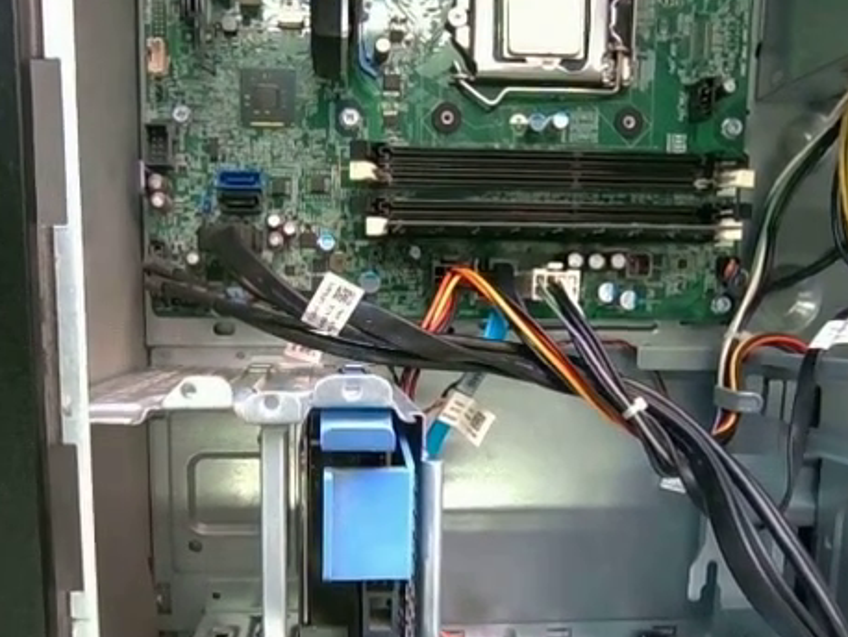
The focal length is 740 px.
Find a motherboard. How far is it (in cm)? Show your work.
Position in the image: (408, 115)
Opposite edges: (143, 136), (743, 136)
Size in the image = 743 - 143 = 600 px
True size ≈ 24.2 cm
Distance from the camera = focal length * true size / size in the image = 740 * 24.2 / 600 = 29.8 cm
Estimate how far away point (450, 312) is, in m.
0.264
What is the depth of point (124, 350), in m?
0.269
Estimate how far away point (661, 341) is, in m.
0.315
